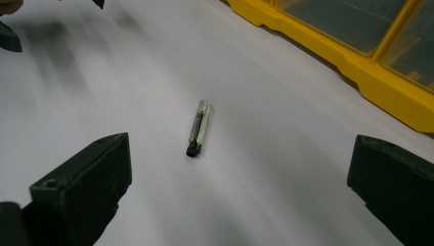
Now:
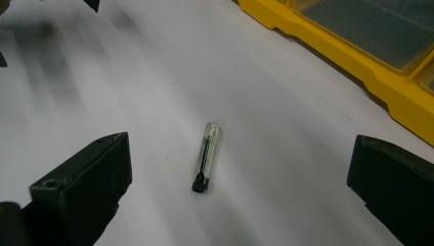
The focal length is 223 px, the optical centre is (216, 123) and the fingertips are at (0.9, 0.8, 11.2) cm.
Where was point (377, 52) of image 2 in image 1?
[347, 40]
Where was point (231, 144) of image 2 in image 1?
[222, 120]
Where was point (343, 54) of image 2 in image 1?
[319, 43]
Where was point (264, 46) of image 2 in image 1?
[252, 40]
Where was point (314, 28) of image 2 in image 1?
[295, 22]
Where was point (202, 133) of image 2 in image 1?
[195, 109]
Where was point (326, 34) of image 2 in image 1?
[305, 27]
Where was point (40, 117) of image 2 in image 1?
[49, 101]
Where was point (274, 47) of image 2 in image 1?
[261, 41]
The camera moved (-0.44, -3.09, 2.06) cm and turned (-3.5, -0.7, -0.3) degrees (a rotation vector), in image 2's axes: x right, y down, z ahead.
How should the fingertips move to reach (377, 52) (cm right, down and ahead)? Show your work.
Same point in image 1: (347, 40)
Lens distortion: small
Without the rotation = (347, 40) rotated by (3.5, 0.7, 0.3) degrees = (355, 24)
Disparity in y = 24 - 52 = -28 px
Pixels from centre = 24 - 123 = -99 px
Depth = (focal length · move down - pixels from centre · move ahead) / disparity = (223 · (-3.09) - (-99) · 2.06) / (-28) = (-689.07 - (-203.94)) / (-28) = -485.13 / (-28) = 17.3 cm
Right of the camera ≈ 12.7 cm
Down from the camera ≈ -5.6 cm
From the fingertips = (right, down, depth) - fingertips = (12.7, -5.6, 17.3) - (0.9, 0.8, 11.2) = (11.8, -6.4, 6.1) cm
Would the fingertips close on that exact spot? no
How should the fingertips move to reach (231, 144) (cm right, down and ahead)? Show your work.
Same point in image 1: (222, 120)
Lens distortion: small
Without the rotation = (222, 120) rotated by (3.5, 0.7, 0.3) degrees = (225, 106)
Disparity in y = 106 - 144 = -38 px
Pixels from centre = 106 - 123 = -17 px
Depth = (focal length · move down - pixels from centre · move ahead) / disparity = (223 · (-3.09) - (-17) · 2.06) / (-38) = (-689.07 - (-35.02)) / (-38) = -654.05 / (-38) = 17.2 cm
Right of the camera = (x - centre x) · depth / focal length = (231 - 216) · 17.2 / 223 = 1.2 cm
Down from the camera = (y - centre y) · depth / focal length = (144 - 123) · 17.2 / 223 = 1.6 cm
From the fingertips = (right, down, depth) - fingertips = (1.2, 1.6, 17.2) - (0.9, 0.8, 11.2) = (0.3, 0.8, 6.0) cm
Would the fingertips close on that exact spot? no
